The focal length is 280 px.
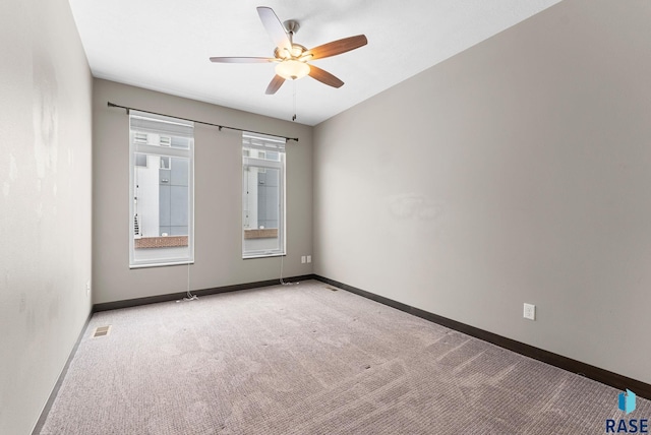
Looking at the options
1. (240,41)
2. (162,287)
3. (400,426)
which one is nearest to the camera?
(400,426)

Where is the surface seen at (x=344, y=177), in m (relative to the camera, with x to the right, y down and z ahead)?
(0.29, -0.62, 4.39)

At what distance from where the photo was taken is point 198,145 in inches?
156

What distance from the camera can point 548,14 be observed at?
2.19m

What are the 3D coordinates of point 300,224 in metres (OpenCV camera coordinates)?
(-0.44, 0.12, 4.96)

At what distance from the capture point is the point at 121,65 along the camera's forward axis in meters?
3.06

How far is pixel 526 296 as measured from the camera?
2.34 m

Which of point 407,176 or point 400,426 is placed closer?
point 400,426

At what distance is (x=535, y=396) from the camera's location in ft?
5.93

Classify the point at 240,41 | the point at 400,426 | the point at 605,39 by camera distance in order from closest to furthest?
the point at 400,426
the point at 605,39
the point at 240,41

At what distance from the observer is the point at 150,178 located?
3744 mm

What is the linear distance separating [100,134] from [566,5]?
15.3 ft

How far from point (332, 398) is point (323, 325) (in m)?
1.19

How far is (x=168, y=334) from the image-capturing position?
2.73 metres

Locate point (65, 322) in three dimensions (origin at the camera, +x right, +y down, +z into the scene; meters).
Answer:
(-1.88, 0.76, 2.06)

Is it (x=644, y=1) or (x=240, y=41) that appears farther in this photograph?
(x=240, y=41)

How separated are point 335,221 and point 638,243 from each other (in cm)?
333

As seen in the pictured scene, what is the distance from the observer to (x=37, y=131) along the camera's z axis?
1466mm

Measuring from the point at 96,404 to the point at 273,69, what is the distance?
3.20m

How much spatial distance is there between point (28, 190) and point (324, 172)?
12.3 ft

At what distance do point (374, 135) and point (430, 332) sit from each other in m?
2.49

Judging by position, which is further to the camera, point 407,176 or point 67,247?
point 407,176

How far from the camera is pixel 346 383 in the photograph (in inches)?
76.4
